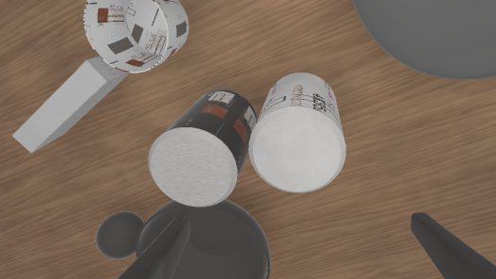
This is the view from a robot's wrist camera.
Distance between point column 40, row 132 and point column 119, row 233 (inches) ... 5.6
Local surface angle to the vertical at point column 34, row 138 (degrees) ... 90
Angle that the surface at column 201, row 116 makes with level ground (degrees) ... 90
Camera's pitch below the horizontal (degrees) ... 62
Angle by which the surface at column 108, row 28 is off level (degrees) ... 85
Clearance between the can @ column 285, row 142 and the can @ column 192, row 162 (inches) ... 0.5
